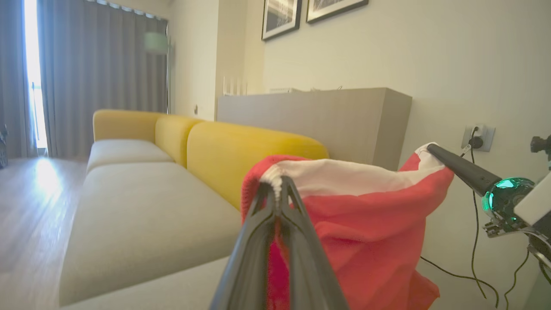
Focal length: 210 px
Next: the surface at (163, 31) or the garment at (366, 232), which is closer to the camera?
the garment at (366, 232)
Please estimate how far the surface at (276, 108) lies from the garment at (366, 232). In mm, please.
1178mm
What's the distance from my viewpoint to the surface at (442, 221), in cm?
81.4cm
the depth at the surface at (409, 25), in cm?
89.6cm
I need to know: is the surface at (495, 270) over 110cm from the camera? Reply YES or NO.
NO
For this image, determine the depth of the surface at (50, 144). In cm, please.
259.4cm
